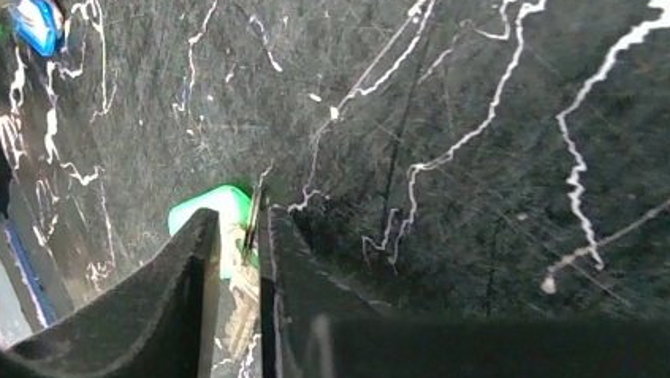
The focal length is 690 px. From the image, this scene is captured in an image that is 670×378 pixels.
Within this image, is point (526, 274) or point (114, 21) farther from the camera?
point (114, 21)

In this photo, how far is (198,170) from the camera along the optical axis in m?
0.18

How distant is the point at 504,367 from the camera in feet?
0.11

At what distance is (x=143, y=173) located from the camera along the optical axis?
0.20 m

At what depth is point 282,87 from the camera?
136 millimetres

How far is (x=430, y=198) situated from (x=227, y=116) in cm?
6.1

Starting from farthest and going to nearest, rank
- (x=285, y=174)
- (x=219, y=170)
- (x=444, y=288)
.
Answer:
1. (x=219, y=170)
2. (x=285, y=174)
3. (x=444, y=288)

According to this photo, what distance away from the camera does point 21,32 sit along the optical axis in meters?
0.24

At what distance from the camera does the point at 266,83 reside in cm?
14.0

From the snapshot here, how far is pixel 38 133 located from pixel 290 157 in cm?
18.4

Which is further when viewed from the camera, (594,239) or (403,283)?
(403,283)

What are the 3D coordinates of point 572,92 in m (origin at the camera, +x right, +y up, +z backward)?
(0.030, 0.012, -0.089)

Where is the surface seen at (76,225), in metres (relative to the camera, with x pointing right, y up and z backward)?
(-0.108, -0.015, -0.279)

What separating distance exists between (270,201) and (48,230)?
0.21 meters

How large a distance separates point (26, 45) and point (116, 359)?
227 millimetres

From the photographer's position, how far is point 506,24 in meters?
0.09

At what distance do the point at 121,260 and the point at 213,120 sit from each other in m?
0.11

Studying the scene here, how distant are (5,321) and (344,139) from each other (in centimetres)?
47.9

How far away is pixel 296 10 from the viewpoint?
124 millimetres

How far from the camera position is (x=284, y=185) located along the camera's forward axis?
147mm

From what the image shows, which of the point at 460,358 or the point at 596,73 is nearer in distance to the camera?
the point at 460,358

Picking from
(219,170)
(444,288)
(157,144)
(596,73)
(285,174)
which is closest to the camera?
(596,73)

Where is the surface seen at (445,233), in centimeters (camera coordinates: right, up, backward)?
(1.8, -0.7, -11.5)
